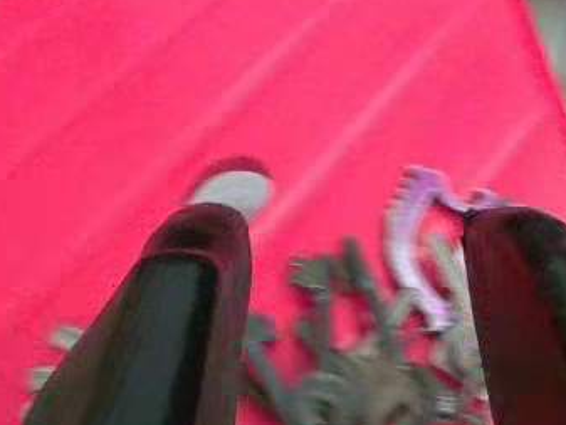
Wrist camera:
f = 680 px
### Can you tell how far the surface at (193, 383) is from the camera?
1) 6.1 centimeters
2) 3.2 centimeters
1

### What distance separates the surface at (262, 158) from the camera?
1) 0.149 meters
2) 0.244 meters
2

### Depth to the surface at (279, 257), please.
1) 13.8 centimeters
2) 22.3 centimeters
2

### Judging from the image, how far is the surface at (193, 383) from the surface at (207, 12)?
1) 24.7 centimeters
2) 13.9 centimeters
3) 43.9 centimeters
1

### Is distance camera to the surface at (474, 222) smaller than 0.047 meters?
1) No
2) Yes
1

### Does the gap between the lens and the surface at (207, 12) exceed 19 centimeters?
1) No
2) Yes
2

